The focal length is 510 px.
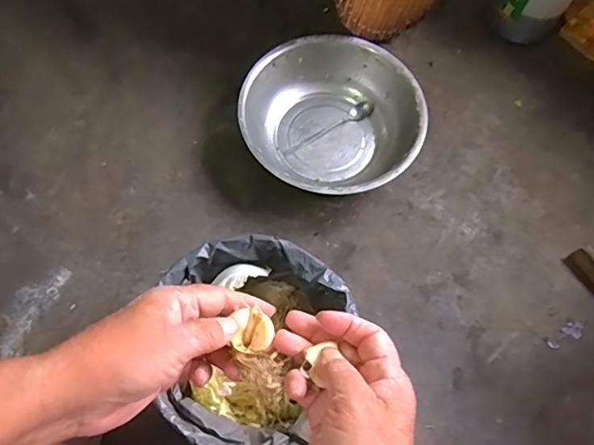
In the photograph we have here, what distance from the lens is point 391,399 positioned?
11.69 inches

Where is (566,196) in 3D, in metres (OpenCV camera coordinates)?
(0.429, -0.042, 0.845)

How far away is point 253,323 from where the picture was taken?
33.7cm

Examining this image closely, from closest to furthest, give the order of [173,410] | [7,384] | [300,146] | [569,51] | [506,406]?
[7,384] < [173,410] < [506,406] < [300,146] < [569,51]

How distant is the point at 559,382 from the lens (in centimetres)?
74.0

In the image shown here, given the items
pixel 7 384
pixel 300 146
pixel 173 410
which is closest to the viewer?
pixel 7 384

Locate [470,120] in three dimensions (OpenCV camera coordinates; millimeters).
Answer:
(293, -172, 885)

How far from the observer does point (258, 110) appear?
813 millimetres

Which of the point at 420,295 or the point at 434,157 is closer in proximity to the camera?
the point at 420,295

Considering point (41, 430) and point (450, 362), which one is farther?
point (450, 362)

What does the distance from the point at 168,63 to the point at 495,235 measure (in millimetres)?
615

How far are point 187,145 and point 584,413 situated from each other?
2.298ft

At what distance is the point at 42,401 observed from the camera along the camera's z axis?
0.807ft

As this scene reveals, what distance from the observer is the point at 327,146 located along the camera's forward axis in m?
0.849

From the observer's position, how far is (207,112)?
85.1 cm

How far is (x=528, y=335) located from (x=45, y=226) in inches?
28.90

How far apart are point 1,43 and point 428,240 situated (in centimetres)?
79.7

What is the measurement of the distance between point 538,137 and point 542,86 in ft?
0.340

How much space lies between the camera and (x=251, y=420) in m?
0.553

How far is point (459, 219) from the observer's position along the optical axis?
81.9 centimetres

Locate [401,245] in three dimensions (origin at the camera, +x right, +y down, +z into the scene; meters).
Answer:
(0.159, 0.035, 0.793)

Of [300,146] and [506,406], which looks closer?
[506,406]

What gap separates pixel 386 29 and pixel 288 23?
0.181m
